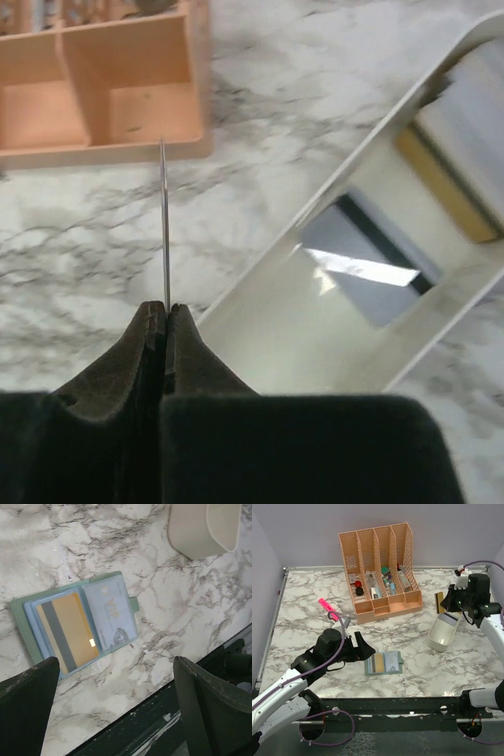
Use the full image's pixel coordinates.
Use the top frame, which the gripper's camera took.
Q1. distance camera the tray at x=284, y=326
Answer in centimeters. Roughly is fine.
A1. Approximately 33 centimetres.

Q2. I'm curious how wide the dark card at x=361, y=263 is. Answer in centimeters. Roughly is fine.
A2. Approximately 6 centimetres.

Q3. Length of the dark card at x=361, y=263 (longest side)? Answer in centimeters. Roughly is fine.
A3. Approximately 9 centimetres.

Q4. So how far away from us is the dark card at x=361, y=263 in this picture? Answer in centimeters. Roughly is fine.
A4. Approximately 31 centimetres.

